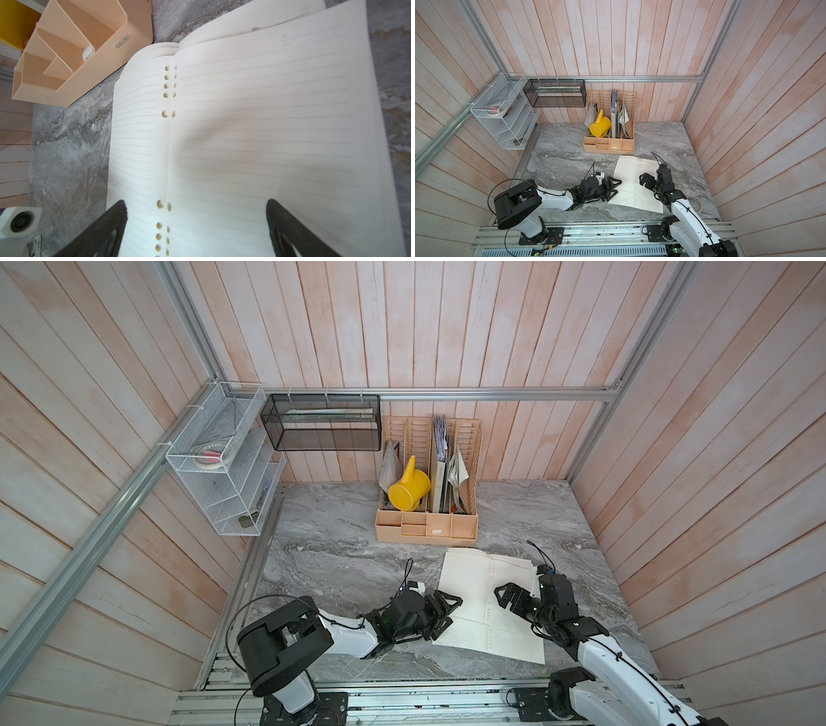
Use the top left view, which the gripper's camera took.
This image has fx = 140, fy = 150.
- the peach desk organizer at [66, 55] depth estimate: 26.1 cm
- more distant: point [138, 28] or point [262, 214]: point [138, 28]
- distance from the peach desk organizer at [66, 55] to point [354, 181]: 41.3 cm
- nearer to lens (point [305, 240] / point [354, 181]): point [305, 240]
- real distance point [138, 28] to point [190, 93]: 12.0 cm
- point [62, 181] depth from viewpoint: 36.0 cm
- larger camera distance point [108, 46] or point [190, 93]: point [108, 46]
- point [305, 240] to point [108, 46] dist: 28.2 cm
